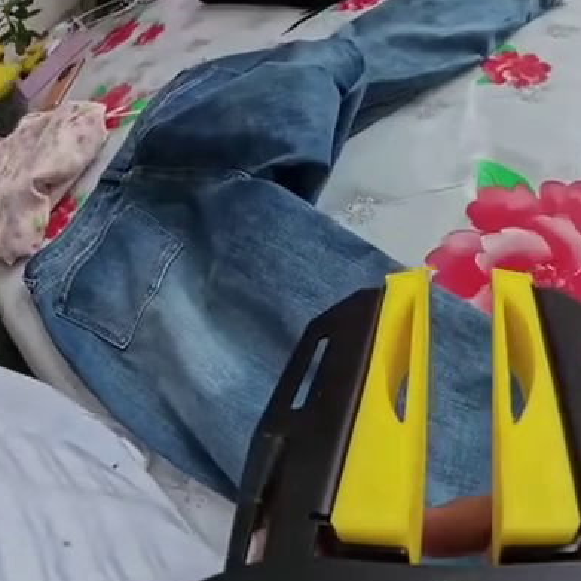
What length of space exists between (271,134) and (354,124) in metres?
0.14

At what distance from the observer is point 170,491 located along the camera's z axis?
0.36m

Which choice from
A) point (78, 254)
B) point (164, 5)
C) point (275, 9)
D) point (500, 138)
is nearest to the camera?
point (500, 138)

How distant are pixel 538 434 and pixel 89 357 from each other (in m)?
0.45

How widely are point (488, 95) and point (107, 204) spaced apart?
0.49m

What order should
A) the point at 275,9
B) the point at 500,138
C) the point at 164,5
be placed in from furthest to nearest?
the point at 164,5
the point at 275,9
the point at 500,138

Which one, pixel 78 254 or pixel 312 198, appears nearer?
pixel 312 198

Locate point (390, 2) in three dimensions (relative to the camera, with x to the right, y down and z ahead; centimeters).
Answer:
(11.9, -43.3, 53.2)

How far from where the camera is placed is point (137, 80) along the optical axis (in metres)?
0.73

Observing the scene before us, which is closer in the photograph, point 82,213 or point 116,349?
point 116,349

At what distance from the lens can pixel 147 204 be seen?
474mm

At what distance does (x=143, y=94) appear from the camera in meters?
0.69

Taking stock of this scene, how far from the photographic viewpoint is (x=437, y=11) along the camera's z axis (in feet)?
1.63

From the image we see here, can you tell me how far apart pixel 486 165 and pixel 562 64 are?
197mm

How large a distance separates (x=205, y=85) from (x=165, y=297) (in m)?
0.29

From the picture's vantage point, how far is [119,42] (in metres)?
0.91

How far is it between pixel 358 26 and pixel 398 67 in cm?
14.6

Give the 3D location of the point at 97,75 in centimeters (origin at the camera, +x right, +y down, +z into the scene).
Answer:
(-46.1, -45.8, 85.1)

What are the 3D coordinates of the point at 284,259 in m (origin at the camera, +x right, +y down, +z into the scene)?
(-0.005, -0.025, 0.344)

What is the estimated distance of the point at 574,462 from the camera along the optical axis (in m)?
0.06

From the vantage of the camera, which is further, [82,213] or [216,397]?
[82,213]

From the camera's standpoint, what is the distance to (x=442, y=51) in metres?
0.45

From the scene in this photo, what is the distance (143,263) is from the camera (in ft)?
1.42
